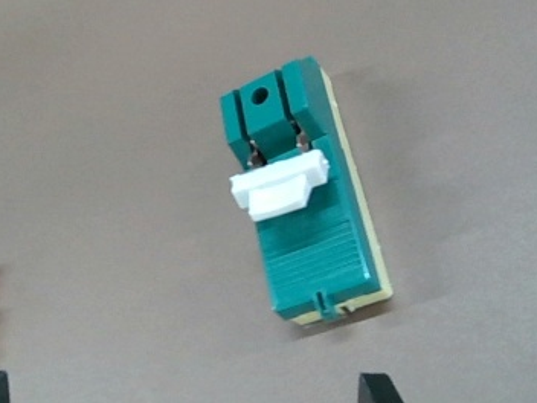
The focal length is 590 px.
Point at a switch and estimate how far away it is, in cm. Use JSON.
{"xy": [302, 190], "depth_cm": 22.5}
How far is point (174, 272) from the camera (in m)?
0.308
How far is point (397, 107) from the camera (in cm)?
27.6
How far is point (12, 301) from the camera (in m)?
0.364
